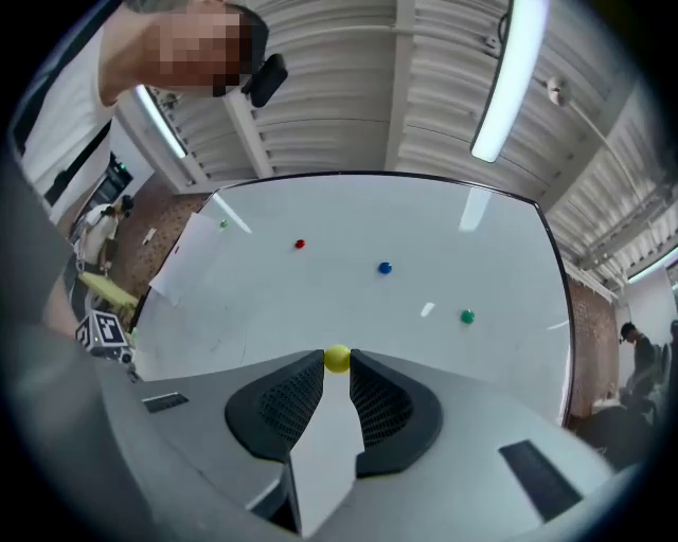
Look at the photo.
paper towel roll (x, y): Not found.
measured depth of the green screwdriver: No green screwdriver in view.
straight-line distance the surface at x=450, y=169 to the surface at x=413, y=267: 1725 millimeters.
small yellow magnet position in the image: x=337, y=359
